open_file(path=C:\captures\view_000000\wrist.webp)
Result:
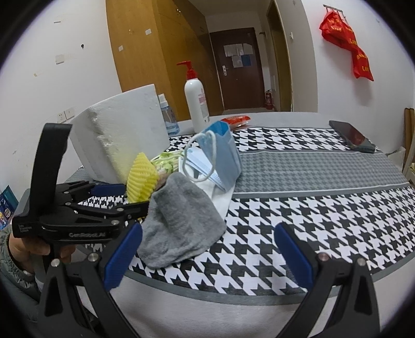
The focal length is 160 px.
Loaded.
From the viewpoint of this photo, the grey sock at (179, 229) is 0.135 m away.
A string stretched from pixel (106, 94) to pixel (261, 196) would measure 1.659 m.
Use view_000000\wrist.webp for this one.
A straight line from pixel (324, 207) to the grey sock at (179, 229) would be 0.165 m long.
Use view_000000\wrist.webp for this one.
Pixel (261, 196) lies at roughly 0.189 m from the camera.
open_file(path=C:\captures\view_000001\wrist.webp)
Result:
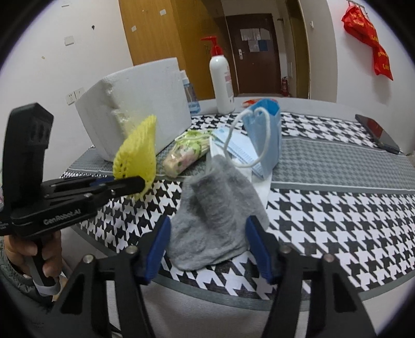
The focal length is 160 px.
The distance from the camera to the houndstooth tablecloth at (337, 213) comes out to 0.120 m.
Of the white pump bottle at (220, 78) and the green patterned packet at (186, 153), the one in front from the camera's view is the green patterned packet.
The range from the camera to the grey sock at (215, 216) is 0.110 m.
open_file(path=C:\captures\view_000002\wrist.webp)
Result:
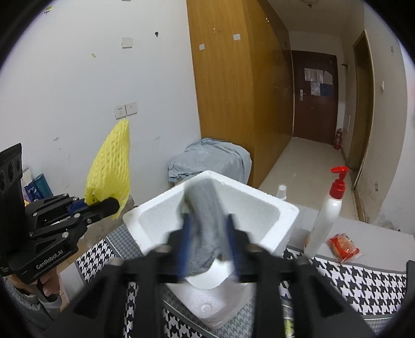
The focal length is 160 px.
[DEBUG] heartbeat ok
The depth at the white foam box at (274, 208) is 0.194 m.
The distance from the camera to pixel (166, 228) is 0.243 m.
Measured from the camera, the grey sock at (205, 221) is 0.115 m away.
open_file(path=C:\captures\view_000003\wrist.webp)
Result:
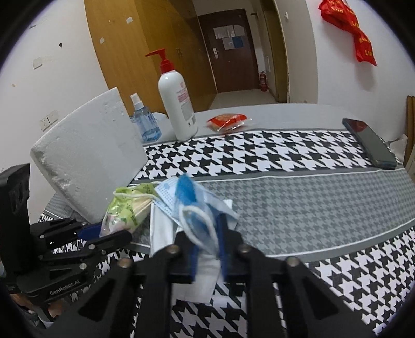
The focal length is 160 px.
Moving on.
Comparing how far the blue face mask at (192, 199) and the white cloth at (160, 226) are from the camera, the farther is the white cloth.
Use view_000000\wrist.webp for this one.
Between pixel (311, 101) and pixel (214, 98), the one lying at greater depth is pixel (214, 98).
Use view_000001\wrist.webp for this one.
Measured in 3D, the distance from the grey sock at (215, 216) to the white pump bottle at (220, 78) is 0.317 m.
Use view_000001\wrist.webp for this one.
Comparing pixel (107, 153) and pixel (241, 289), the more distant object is pixel (107, 153).
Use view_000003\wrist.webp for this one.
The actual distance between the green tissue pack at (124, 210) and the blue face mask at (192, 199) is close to 0.097 m.
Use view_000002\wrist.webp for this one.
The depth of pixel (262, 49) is 1.106 m.
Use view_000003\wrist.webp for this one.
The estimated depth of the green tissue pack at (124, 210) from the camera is 0.153 m.
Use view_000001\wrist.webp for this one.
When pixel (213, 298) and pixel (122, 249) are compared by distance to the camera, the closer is pixel (213, 298).
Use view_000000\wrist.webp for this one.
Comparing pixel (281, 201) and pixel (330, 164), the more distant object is pixel (330, 164).
